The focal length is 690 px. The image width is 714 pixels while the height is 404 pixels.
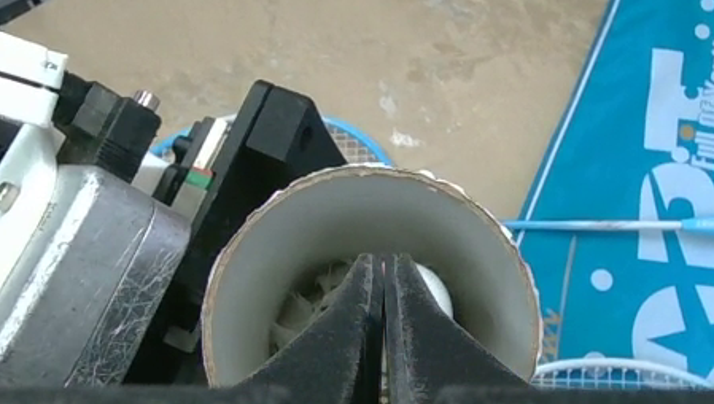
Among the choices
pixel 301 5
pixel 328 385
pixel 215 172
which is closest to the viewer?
pixel 328 385

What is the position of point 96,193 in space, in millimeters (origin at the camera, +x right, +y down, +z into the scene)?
(-48, -2, 129)

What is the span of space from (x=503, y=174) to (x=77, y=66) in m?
0.400

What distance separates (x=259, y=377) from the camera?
83 mm

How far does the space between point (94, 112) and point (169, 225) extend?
0.027 meters

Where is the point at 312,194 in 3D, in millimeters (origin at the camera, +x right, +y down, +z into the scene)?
(-9, -2, 146)

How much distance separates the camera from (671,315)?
49.3cm

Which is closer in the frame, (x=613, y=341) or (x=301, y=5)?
(x=613, y=341)

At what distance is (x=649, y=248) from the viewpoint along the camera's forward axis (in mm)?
511

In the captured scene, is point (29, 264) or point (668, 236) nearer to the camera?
point (29, 264)

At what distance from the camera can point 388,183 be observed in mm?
145

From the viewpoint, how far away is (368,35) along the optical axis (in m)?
0.621

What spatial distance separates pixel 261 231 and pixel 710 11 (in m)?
0.528

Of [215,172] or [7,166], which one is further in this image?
[215,172]

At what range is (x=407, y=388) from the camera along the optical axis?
7.9cm

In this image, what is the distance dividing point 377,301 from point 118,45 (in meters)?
0.600

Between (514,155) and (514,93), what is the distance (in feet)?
0.192

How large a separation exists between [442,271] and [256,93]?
0.245 feet

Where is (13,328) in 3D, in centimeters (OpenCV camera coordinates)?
(-6.0, 2.2, 12.3)

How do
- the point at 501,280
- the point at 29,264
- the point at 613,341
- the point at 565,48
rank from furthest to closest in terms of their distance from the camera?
the point at 565,48, the point at 613,341, the point at 501,280, the point at 29,264

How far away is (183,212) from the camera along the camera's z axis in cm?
18.7

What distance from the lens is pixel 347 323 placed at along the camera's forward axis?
4.01 inches

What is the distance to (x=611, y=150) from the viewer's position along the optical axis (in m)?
0.535
